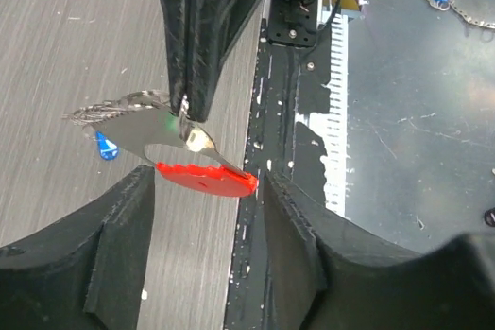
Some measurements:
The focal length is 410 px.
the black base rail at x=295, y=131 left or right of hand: right
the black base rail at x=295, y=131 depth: 529 millimeters
